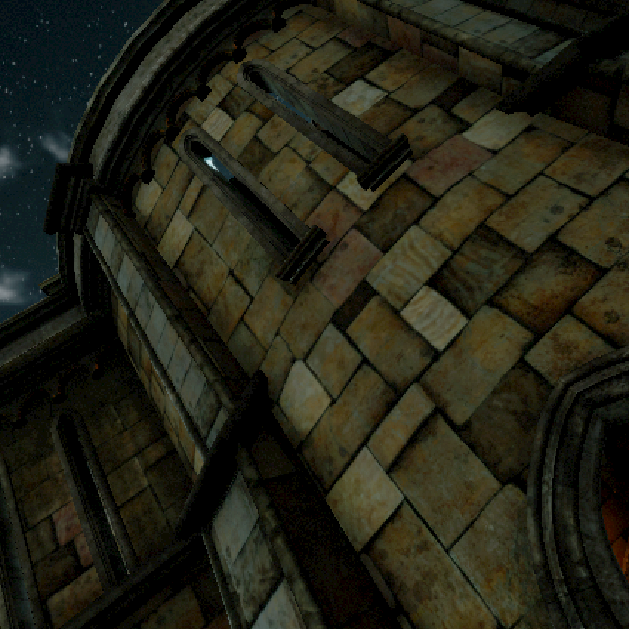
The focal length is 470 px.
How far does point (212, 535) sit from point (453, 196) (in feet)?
10.0

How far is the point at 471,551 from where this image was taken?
8.39 feet

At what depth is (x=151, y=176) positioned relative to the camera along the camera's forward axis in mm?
5798

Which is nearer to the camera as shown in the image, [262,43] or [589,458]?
[589,458]

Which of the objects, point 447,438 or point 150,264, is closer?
point 447,438

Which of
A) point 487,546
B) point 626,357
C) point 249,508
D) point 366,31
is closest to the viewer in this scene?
point 626,357

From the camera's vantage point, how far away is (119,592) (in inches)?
195

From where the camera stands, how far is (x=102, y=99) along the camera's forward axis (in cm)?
624

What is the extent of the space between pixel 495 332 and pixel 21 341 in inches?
279

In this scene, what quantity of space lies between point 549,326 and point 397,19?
3400 millimetres

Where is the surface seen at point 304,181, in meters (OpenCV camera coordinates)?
(-0.07, -1.19, 4.26)

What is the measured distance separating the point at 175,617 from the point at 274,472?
8.17 feet

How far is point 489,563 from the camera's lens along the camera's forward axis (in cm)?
248

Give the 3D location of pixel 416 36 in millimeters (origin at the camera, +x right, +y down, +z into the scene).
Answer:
(960, -2578, 4269)

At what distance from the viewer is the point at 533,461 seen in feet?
7.73

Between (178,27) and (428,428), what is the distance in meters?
5.68

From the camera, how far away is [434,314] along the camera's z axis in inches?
122

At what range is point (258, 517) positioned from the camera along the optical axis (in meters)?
3.10

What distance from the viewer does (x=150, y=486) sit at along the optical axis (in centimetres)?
575

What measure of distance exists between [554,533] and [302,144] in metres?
3.71

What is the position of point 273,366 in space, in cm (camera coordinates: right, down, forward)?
(-32, 43, 406)

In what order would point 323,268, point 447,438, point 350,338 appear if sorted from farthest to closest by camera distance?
point 323,268, point 350,338, point 447,438

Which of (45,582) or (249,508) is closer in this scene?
(249,508)
